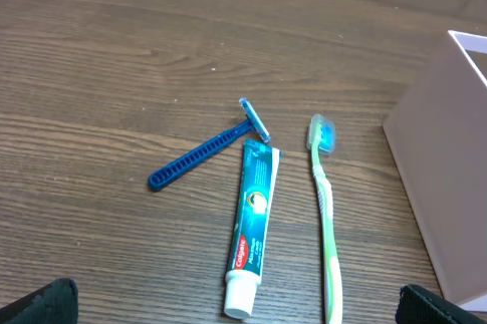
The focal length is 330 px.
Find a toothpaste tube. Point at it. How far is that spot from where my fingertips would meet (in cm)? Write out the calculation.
Where the fingertips would meet: pixel (238, 296), depth ~ 9.5 cm
Toothpaste tube: pixel (260, 153), depth ~ 26.6 cm
Forward = object depth - fingertip depth = 26.6 - 9.5 = 17.1 cm
Right of the fingertips ~ 1.6 cm
Down from the fingertips ~ -5.6 cm
Total distance = sqrt(forward**2 + right**2 + down**2) = sqrt(17.1**2 + 1.6**2 + (-5.6)**2) = 18.1 cm
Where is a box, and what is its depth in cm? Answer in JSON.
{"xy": [472, 124], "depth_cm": 22.1}
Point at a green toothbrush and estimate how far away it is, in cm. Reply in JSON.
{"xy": [322, 133], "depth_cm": 30.3}
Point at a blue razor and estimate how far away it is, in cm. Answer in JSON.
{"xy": [186, 163], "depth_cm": 25.4}
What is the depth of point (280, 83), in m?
0.35
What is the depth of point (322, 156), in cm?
29.3
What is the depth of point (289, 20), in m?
0.44
